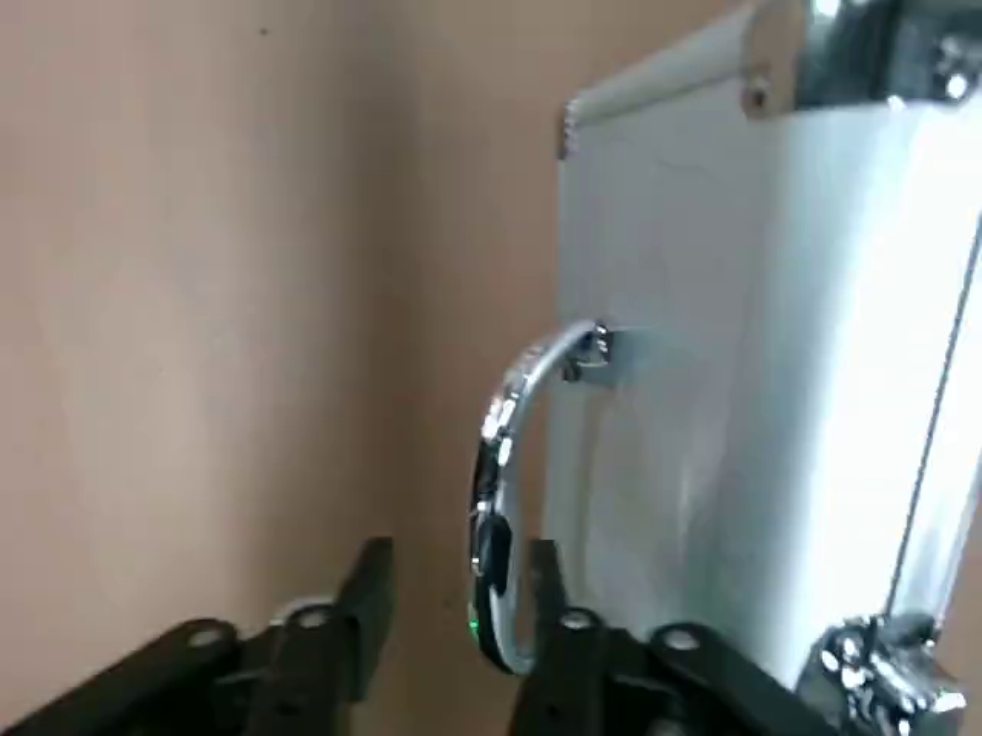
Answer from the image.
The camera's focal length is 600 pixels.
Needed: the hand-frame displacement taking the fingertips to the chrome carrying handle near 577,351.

Right: 0.04 m, up: 0.05 m, forward: 0.09 m.

